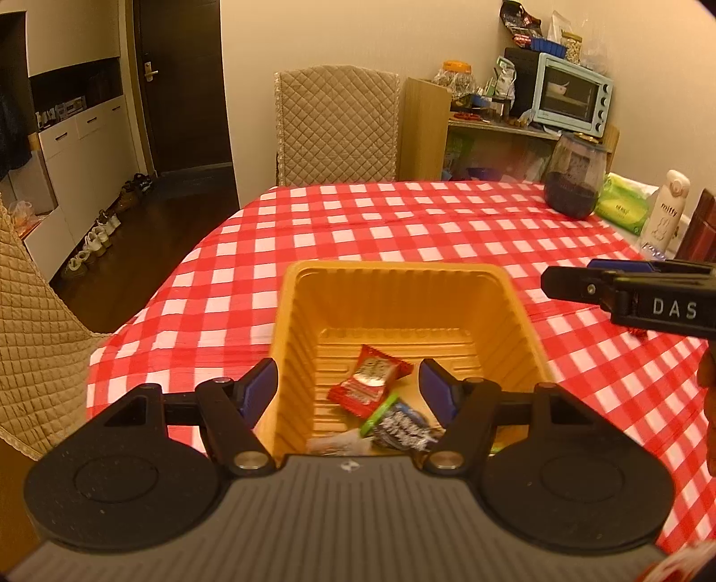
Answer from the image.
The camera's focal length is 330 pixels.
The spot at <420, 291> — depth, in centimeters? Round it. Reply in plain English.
Relative to the camera, the spot at <420, 291> sits at a depth of 32 centimeters.
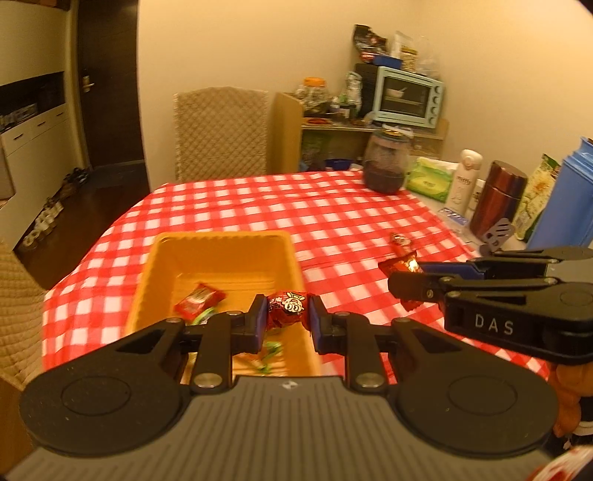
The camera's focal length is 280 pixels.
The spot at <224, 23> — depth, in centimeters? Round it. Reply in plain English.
Relative to the camera, the spot at <224, 23> sits at a depth of 107 centimeters.
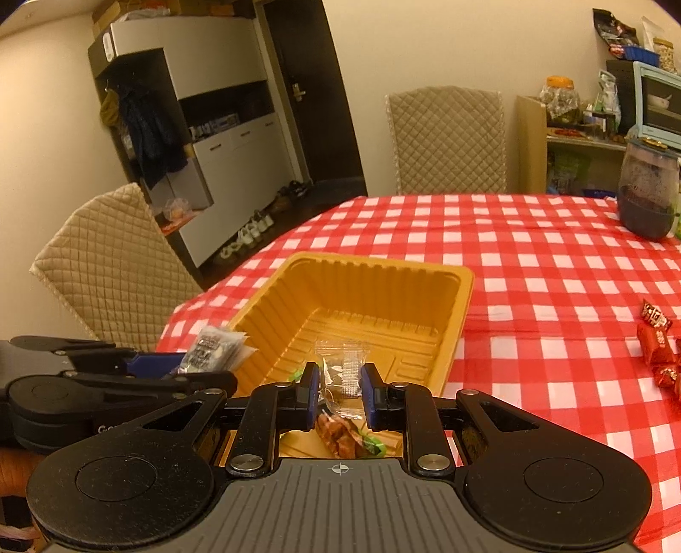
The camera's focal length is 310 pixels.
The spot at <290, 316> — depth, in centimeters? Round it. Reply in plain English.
Relative to the camera, the spot at <290, 316> sits at a depth of 37 centimeters.
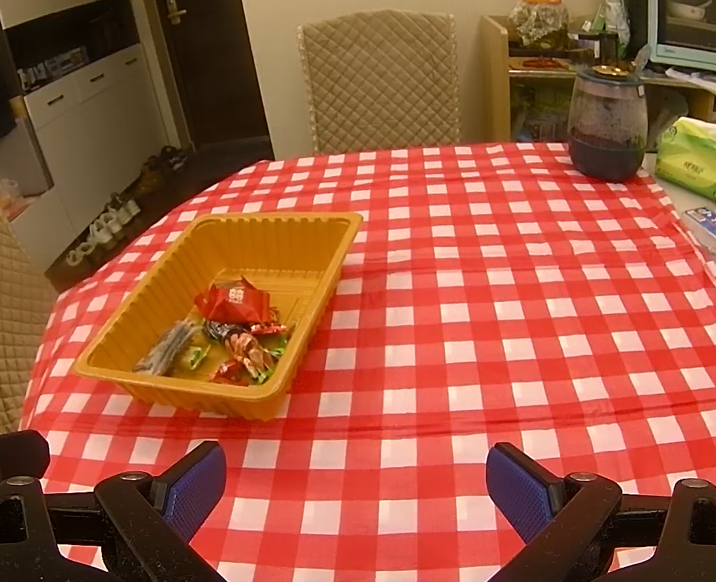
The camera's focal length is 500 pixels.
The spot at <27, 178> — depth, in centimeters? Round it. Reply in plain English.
Relative to the camera, the spot at <27, 178> sits at a depth of 209 centimeters.
